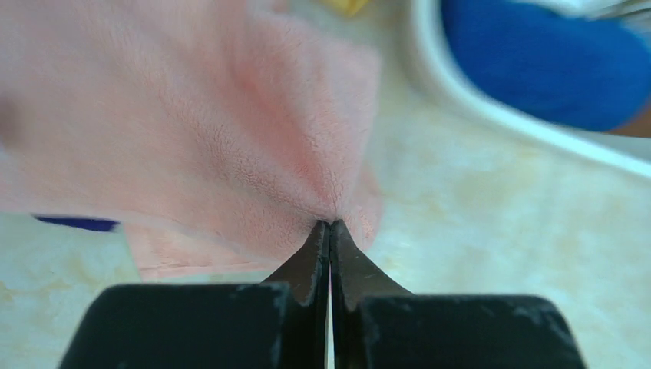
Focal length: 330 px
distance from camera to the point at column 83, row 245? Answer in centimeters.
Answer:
21.4cm
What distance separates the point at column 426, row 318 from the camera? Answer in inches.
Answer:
1.2in
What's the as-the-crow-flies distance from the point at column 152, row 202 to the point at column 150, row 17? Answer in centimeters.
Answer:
11.0cm
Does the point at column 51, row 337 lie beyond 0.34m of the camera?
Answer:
No
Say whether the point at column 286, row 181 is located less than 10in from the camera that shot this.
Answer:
Yes
